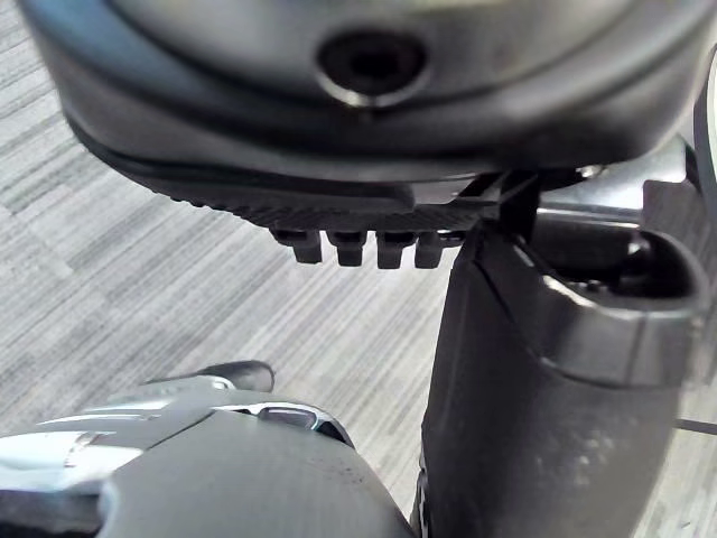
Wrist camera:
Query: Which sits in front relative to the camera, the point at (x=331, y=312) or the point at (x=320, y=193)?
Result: the point at (x=320, y=193)
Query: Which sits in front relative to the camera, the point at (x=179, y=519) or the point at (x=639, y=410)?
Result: the point at (x=639, y=410)
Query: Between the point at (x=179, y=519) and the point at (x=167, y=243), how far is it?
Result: 21.3 in
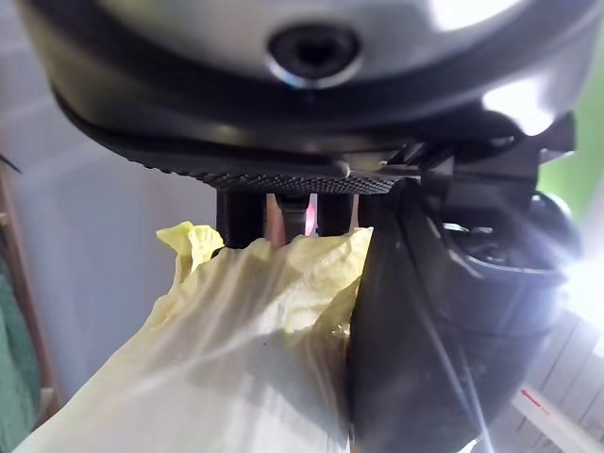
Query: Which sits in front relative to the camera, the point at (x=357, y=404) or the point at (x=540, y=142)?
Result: the point at (x=540, y=142)
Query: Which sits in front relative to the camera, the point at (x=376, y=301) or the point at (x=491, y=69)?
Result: the point at (x=491, y=69)
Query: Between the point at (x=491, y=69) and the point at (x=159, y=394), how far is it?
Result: 3.8 in
